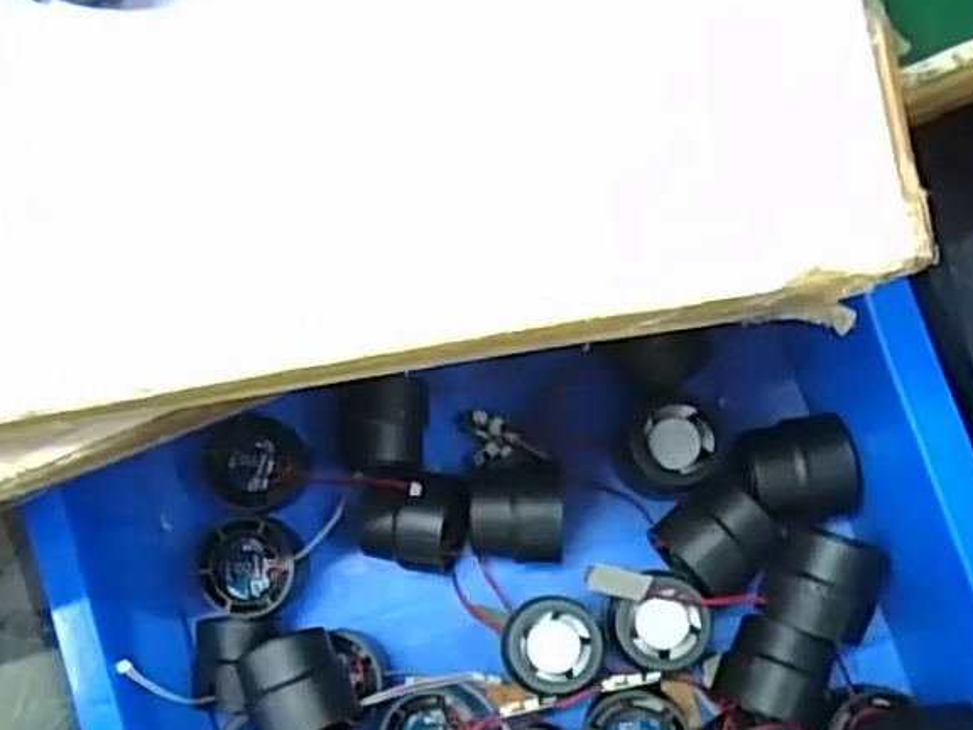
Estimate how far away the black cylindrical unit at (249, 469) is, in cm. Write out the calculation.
Opposite edges: (200, 463), (311, 463)
True size ~ 6.1 cm
Size in the image = 311 - 200 = 111 px
Focal length ~ 1010 px
Depth = focal length * true size / size in the image = 1010 * 6.1 / 111 = 55.5 cm
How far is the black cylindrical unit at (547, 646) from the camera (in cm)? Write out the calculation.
Opposite edges: (501, 646), (604, 646)
True size ~ 5.4 cm
Size in the image = 604 - 501 = 103 px
Depth = focal length * true size / size in the image = 1010 * 5.4 / 103 = 53.0 cm
